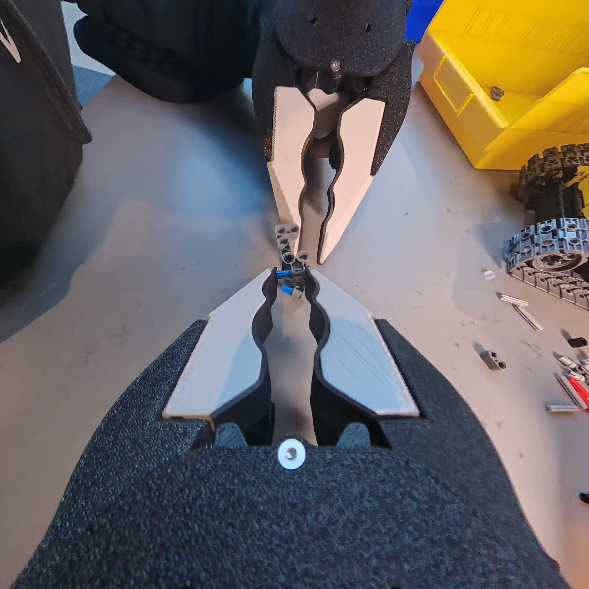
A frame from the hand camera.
Which one's nearer, the surface at column 237, row 371 or the surface at column 16, row 260?
Answer: surface at column 237, row 371
So how far is the surface at column 237, row 371 from the surface at column 487, row 252, in metres? Digits only.
Answer: 0.268
At what distance from the camera does the surface at column 487, row 252 appear, in metres? Digits only.
Answer: 0.237
